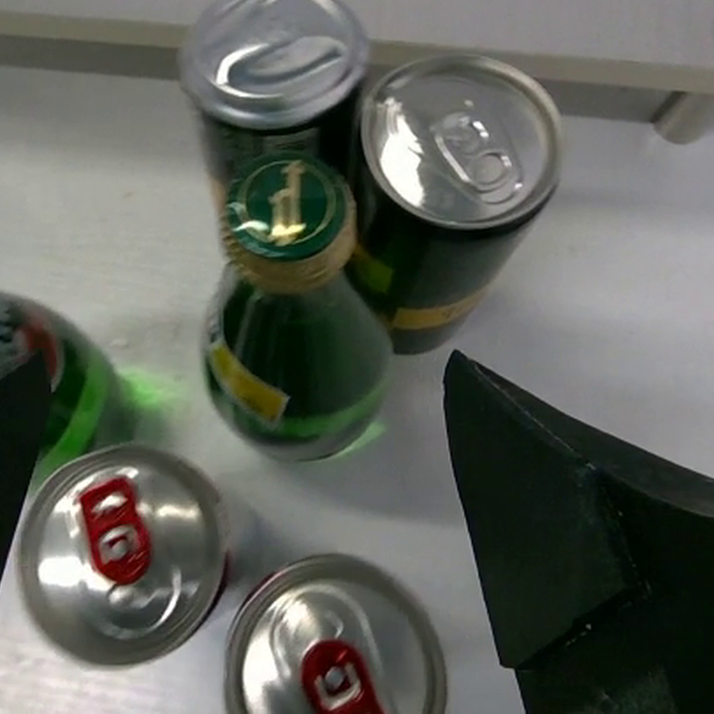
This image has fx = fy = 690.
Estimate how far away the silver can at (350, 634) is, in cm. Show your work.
Real size: about 4.7 cm
Edges: (231, 634), (435, 634)
Apparent size = 435 - 231 = 204 px
Distance = focal length * real size / apparent size = 690 * 4.7 / 204 = 15.9 cm
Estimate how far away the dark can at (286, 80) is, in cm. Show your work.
Real size: about 5.2 cm
Edges: (194, 104), (366, 61)
Apparent size = sqrt((366 - 194)^2 + (104 - 61)^2) = 177 px
Distance = focal length * real size / apparent size = 690 * 5.2 / 177 = 20.3 cm
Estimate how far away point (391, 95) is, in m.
0.194
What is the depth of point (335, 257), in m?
0.140
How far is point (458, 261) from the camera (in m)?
0.199
